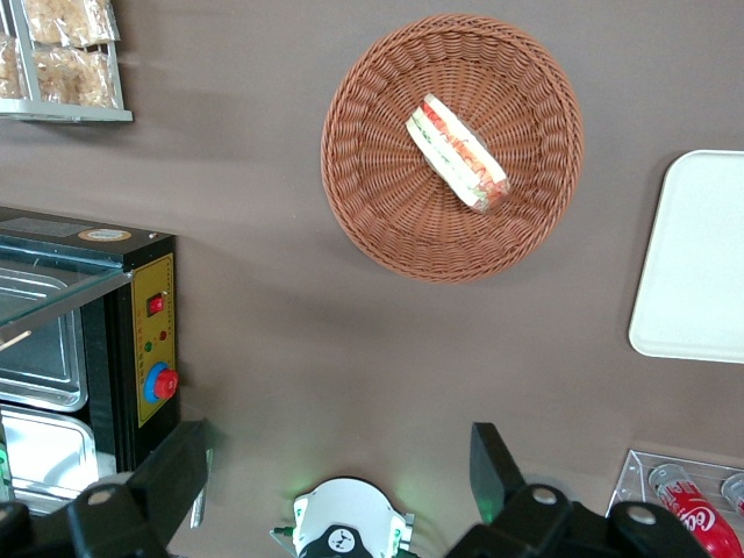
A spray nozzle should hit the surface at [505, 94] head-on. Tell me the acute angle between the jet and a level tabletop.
about 88 deg

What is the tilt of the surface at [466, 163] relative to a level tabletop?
about 42 deg

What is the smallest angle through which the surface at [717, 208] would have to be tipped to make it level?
about 0 deg

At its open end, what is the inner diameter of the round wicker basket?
about 27.7 cm

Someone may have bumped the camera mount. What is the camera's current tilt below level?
about 71 deg

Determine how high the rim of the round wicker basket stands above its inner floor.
about 4.8 cm

